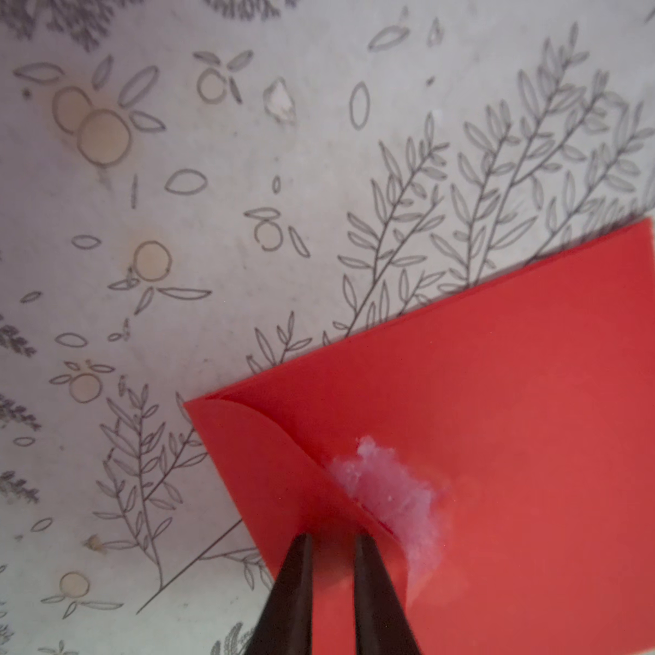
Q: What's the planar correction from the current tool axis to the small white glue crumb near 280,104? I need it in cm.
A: 1.2 left, 9.4 up
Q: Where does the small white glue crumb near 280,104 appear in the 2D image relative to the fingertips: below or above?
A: above
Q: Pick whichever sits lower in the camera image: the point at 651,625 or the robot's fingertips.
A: the point at 651,625
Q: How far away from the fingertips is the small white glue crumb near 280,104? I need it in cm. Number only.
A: 9.7
